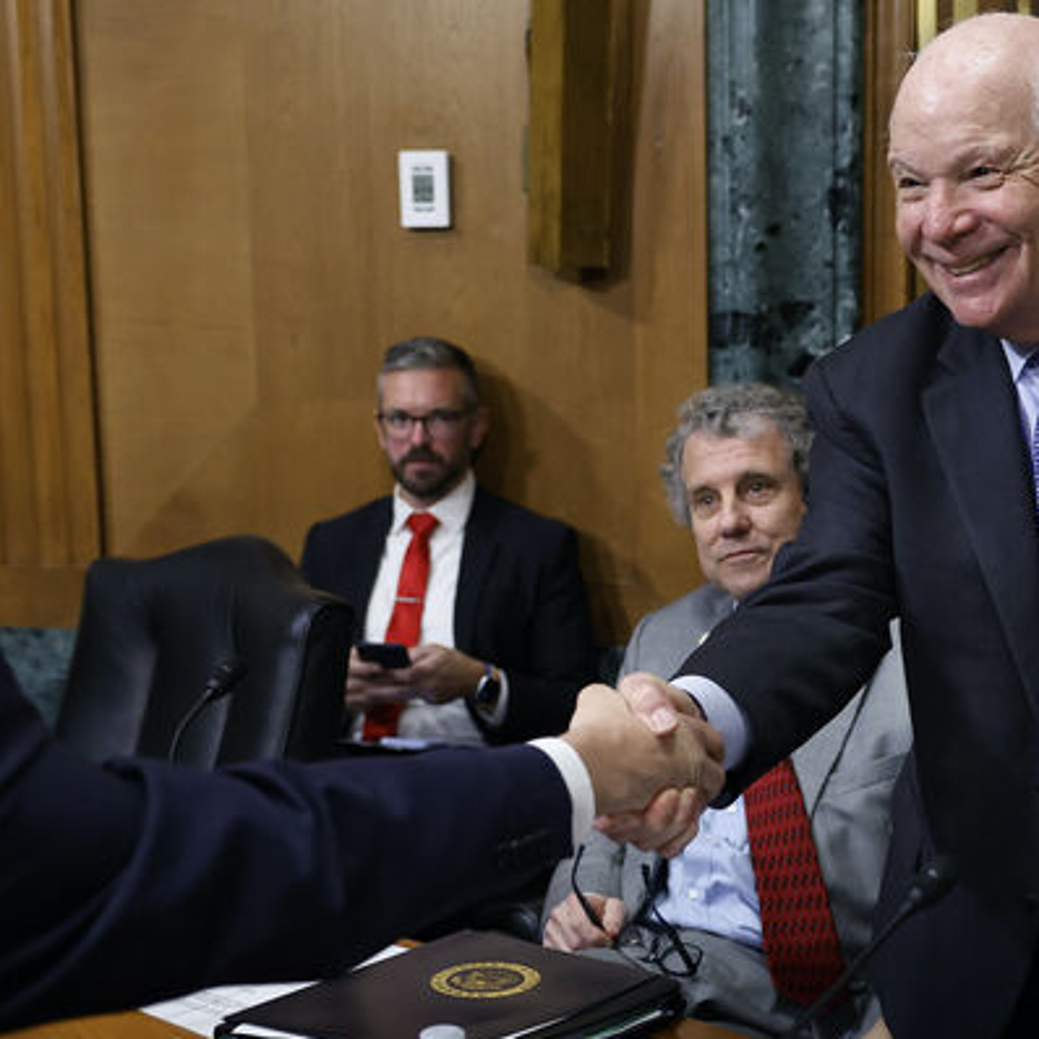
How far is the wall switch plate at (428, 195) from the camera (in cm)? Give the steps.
Edge pixels: (425, 149), (425, 231)
Real size ~ 17.5 cm
Size in the image = 231 - 149 = 82 px
Focal length ~ 1680 px
Depth = focal length * real size / size in the image = 1680 * 17.5 / 82 = 358.5 cm
